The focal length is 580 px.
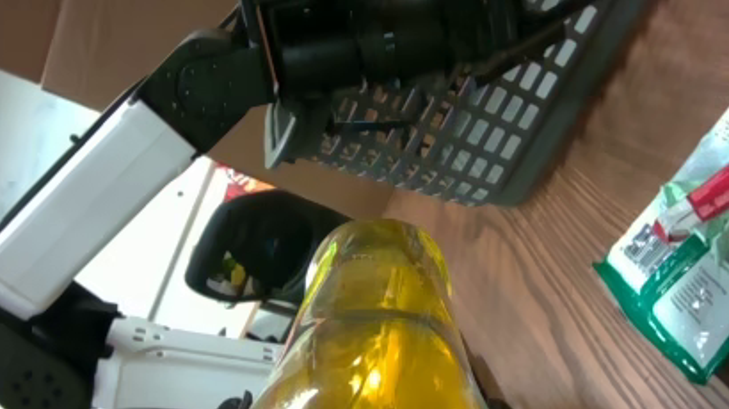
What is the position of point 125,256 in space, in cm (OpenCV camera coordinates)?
(-112.1, 24.7, 269.9)

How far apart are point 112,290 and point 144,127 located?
2.66 m

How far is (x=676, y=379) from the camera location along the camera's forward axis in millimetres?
392

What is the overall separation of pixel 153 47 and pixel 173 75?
64.5 centimetres

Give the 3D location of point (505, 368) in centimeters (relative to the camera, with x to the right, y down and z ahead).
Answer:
(13.9, 16.2, 56.4)

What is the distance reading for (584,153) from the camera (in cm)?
57.7

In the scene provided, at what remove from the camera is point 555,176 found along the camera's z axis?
60.5cm

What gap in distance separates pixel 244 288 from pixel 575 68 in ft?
4.68

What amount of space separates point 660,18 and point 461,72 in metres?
0.30

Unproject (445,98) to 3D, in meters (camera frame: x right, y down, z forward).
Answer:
(0.079, -0.103, 0.564)

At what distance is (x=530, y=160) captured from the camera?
2.041 ft

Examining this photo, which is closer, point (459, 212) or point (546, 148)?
point (546, 148)

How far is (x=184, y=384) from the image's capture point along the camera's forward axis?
438 millimetres

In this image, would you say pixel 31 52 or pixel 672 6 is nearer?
pixel 672 6

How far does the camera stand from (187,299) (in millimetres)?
2814

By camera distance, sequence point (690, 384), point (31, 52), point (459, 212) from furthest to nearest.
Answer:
1. point (31, 52)
2. point (459, 212)
3. point (690, 384)

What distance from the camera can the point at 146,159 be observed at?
1.199 feet

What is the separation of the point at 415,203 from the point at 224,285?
1027 mm

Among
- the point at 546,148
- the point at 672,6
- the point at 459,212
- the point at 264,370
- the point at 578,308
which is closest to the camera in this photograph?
the point at 264,370

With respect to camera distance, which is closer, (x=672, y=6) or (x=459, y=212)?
(x=672, y=6)

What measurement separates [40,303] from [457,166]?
398mm

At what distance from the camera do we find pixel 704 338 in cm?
36.6

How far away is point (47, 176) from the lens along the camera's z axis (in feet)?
1.25
